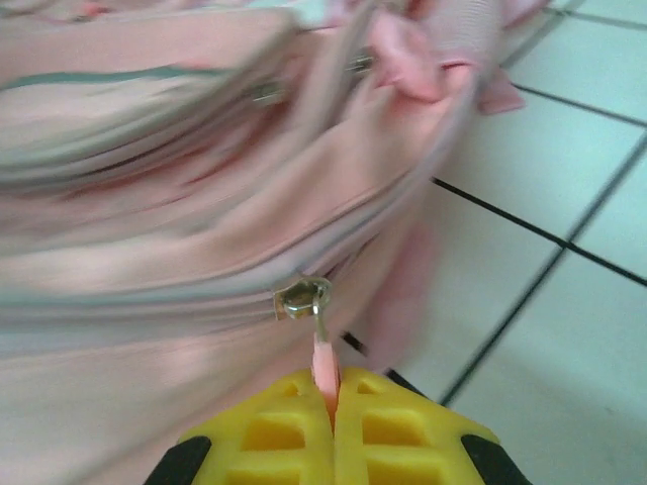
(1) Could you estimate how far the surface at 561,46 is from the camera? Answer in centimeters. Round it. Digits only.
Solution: 28
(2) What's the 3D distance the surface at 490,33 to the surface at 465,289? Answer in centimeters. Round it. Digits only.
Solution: 13
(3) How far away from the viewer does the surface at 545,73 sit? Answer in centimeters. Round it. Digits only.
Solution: 26
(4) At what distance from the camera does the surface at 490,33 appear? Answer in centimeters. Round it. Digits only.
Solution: 19
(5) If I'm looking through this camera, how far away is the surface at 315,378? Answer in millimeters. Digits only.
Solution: 83
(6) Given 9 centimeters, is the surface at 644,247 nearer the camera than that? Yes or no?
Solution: no
